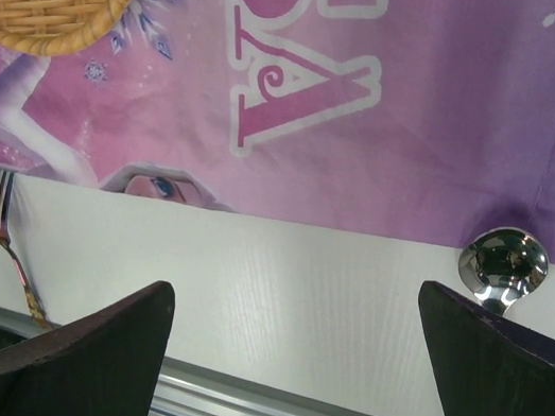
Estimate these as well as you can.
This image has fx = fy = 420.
If the frame stays fixed, which way must the picture move to put the woven plate at <33, 13> in the centre, left or right? right
If a spotlight crossed the photo starting at the right edge, would it light the woven plate at <33, 13> after or before lighting the centre? after
